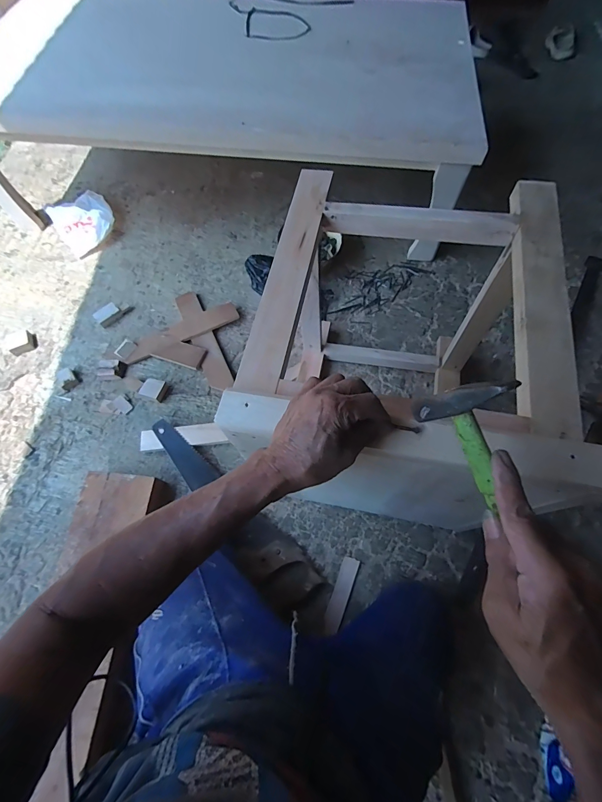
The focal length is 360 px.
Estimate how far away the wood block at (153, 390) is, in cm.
91.5
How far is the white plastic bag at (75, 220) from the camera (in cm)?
115.7
